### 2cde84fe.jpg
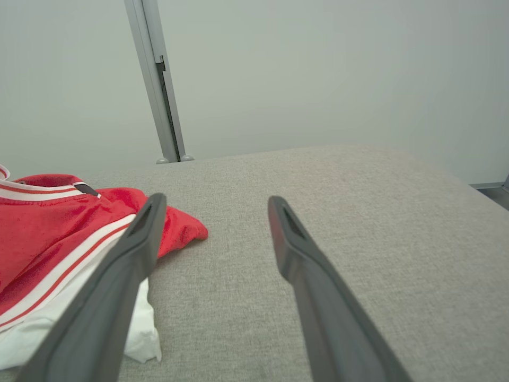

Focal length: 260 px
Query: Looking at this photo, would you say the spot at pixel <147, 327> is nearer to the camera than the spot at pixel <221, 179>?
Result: yes
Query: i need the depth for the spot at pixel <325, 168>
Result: around 377 mm
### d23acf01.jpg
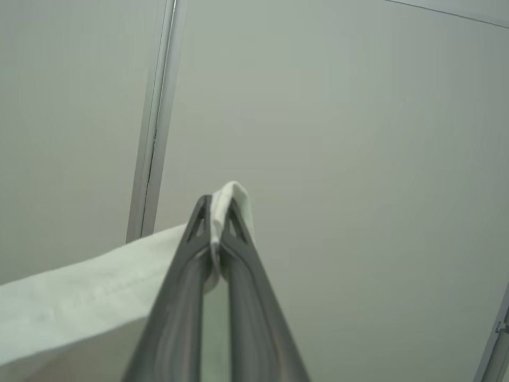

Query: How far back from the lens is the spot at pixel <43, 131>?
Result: around 602 mm
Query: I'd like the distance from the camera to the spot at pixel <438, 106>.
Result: around 761 mm
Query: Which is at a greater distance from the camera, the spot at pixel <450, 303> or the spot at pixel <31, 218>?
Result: the spot at pixel <450, 303>
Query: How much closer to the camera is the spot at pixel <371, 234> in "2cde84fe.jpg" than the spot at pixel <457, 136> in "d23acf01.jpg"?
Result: 514 mm
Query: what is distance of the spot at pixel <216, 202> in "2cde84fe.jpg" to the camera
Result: around 305 mm
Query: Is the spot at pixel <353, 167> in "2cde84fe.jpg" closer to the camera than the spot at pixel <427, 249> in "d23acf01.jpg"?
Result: yes
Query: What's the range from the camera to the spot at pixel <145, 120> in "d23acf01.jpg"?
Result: around 643 mm
